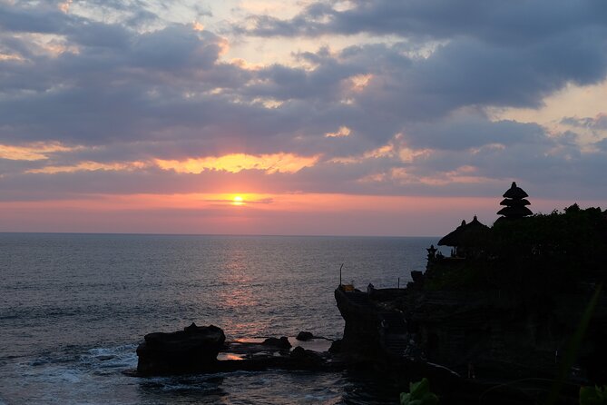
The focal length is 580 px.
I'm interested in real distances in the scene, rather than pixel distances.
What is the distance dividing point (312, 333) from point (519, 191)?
107 ft

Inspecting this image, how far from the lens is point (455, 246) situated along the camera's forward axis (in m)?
48.4

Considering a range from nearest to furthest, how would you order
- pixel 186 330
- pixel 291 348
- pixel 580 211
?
pixel 580 211 < pixel 186 330 < pixel 291 348

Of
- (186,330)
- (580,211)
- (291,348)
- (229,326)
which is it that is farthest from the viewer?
(229,326)

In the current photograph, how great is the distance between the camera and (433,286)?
1740 inches

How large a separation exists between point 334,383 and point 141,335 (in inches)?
1160

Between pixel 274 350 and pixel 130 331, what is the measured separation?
71.1 ft

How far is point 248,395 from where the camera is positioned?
4381 cm

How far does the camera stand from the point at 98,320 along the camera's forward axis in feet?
250

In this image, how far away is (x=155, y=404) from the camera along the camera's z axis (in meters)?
41.0

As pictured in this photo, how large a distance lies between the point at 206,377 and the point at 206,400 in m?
6.47

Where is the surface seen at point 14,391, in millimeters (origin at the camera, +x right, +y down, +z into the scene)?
(-21818, 14305, 44000)

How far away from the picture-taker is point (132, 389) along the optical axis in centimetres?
4488

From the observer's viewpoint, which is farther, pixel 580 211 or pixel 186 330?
pixel 186 330

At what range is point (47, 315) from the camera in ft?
256

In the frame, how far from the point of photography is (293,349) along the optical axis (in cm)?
5878

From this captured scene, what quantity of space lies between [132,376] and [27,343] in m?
19.2

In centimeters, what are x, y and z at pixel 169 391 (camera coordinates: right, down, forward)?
(-1019, 1436, 4416)

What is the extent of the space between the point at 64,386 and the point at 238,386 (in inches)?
533

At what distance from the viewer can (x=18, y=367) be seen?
5150 centimetres

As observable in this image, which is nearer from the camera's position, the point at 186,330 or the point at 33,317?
the point at 186,330

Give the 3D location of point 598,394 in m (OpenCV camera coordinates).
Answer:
(3.47, 2.26, 6.85)

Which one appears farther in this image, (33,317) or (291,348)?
(33,317)
